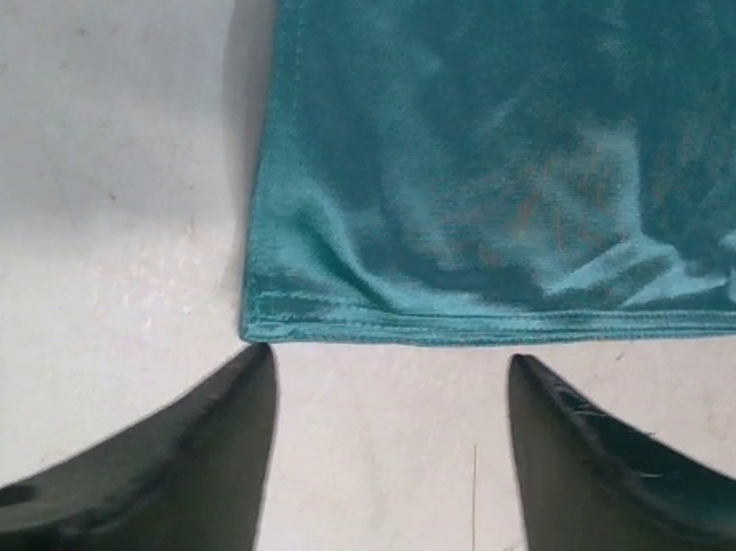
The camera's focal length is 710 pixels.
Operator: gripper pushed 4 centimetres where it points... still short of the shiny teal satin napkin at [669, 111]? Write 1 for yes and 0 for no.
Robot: 1
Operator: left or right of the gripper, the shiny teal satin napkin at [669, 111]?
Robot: right
